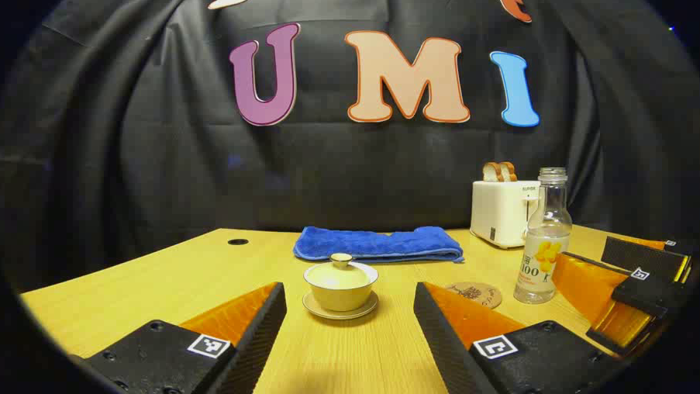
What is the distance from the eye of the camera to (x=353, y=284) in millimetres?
248

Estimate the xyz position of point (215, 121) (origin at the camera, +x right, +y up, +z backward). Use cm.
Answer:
(-40.9, 25.3, -63.8)

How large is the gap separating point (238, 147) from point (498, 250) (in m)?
0.732

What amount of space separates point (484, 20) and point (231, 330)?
39.45 inches

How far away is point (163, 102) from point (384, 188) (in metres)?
0.745

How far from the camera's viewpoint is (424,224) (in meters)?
0.675

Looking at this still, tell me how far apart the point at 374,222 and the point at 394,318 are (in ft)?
1.441

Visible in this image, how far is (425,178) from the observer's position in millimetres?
640

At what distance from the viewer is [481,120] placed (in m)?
0.590

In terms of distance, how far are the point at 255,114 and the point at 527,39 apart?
3.202 feet

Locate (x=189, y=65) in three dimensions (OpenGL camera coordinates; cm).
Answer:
(-52.8, 47.6, -57.4)

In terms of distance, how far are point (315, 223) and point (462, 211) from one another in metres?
0.423

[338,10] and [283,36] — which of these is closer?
[283,36]

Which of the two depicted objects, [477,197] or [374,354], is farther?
[477,197]

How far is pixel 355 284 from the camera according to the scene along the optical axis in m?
0.249

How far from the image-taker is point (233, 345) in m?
0.077

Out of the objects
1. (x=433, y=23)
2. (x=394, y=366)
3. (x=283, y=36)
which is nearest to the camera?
(x=394, y=366)

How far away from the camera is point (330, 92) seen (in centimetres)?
59.7

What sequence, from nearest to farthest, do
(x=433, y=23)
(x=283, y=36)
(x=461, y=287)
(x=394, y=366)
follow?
(x=394, y=366)
(x=461, y=287)
(x=283, y=36)
(x=433, y=23)

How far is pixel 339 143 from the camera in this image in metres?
0.631

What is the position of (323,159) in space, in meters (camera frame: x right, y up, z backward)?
(-0.070, 0.113, -0.645)

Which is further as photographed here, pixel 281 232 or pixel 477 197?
pixel 281 232

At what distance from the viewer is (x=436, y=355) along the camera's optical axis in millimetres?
96
